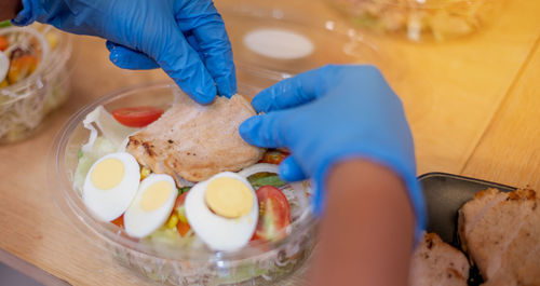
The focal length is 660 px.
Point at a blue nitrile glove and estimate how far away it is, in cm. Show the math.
Location: (335, 126)
Opposite edges: (253, 103), (413, 150)
Apparent size = √((413 - 253)² + (150 - 103)²) = 167 px
Real size ≈ 9.7 cm
Depth = focal length · real size / apparent size = 660 · 9.7 / 167 = 38.3 cm
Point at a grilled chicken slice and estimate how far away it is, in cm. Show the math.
Location: (197, 140)
Opposite edges: (127, 151), (255, 113)
Apparent size = √((255 - 127)² + (151 - 113)²) = 134 px
Real size ≈ 9.5 cm
Depth = focal length · real size / apparent size = 660 · 9.5 / 134 = 46.8 cm
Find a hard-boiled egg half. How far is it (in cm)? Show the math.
Location: (223, 210)
Opposite edges: (215, 175), (231, 249)
Apparent size = √((231 - 215)² + (249 - 175)²) = 76 px
Real size ≈ 4.8 cm
Depth = focal length · real size / apparent size = 660 · 4.8 / 76 = 41.7 cm
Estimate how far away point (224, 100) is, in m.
0.49
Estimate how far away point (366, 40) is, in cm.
65.6
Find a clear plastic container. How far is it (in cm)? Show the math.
Location: (166, 256)
Opposite edges: (54, 146), (281, 277)
Apparent size = √((281 - 54)² + (277 - 146)²) = 262 px
Real size ≈ 17.1 cm
Depth = focal length · real size / apparent size = 660 · 17.1 / 262 = 43.1 cm
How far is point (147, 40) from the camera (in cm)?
46.6
